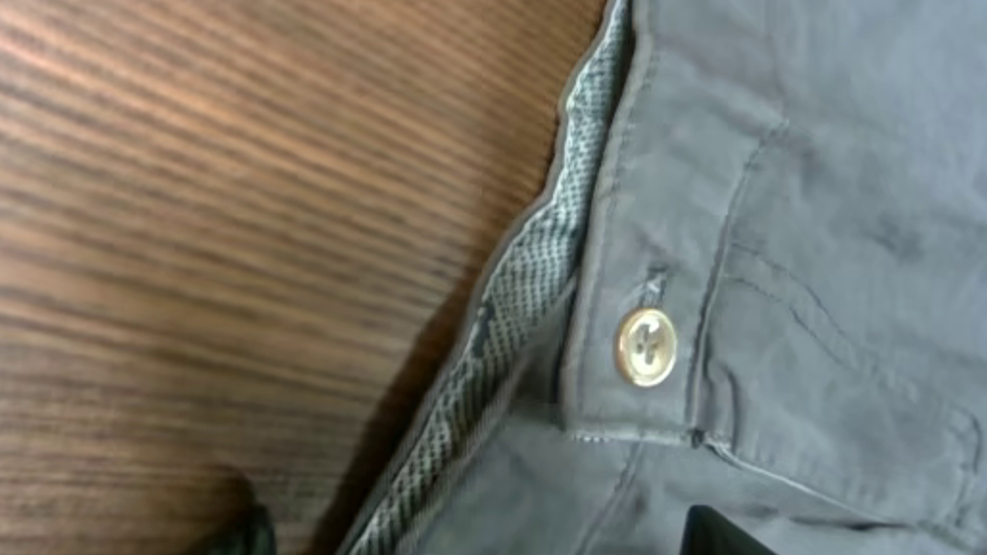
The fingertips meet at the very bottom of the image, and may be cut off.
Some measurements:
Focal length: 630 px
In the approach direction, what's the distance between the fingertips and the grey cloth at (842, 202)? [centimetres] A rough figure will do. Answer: 10 cm
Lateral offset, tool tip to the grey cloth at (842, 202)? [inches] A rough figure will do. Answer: right: 4 in
